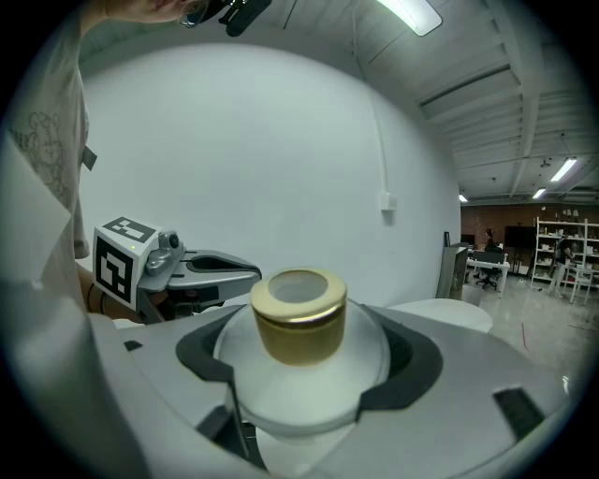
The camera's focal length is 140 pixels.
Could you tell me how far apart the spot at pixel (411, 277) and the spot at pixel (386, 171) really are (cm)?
70.2
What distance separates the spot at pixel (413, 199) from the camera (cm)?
74.5
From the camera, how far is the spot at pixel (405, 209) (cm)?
71.4
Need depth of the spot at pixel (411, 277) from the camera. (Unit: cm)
79.3
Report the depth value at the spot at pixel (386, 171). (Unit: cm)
63.7
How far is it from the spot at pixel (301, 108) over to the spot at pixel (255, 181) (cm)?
38.5
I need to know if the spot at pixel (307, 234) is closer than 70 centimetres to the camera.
yes
